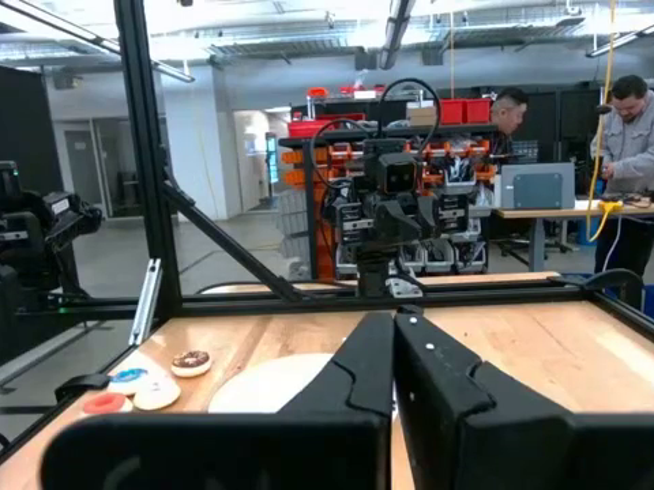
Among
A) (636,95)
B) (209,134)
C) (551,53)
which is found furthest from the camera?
(209,134)

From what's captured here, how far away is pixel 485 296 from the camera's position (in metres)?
0.722

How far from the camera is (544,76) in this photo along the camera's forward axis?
418.8cm

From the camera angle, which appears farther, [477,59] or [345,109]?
[477,59]

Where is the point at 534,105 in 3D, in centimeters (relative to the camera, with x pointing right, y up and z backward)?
(180.2, 121.0, -370.0)

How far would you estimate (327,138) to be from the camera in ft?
7.181

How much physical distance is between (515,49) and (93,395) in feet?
15.495

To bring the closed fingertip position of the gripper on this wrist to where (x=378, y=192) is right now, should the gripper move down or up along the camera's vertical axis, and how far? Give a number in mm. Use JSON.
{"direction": "up", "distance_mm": 90}

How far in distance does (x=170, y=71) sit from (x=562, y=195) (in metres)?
4.103

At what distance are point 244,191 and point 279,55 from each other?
150.3 centimetres

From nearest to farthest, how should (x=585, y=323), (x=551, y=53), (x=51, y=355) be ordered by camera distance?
(x=585, y=323), (x=51, y=355), (x=551, y=53)

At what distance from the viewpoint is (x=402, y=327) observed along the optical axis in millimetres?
87

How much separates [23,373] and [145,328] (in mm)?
2169

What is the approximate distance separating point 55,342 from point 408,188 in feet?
9.309

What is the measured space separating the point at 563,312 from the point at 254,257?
0.499 metres

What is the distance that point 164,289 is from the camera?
2.437 ft

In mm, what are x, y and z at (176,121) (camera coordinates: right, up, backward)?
(-1639, 1348, -4867)

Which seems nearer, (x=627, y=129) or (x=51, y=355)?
(x=627, y=129)

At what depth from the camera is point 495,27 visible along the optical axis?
3890 mm

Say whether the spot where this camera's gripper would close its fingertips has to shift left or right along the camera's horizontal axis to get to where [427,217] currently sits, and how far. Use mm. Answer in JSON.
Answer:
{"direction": "right", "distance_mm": 109}

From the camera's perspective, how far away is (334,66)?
457.5cm

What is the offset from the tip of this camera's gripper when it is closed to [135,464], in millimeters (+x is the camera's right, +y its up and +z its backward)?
(-31, 2, 74)

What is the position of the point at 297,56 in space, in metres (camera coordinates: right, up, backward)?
(-0.301, 1.976, -4.606)

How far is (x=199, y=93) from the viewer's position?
476.1 centimetres

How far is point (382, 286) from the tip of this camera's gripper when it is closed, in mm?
637

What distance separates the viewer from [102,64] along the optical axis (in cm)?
452.2

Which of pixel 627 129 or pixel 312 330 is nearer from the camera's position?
pixel 312 330
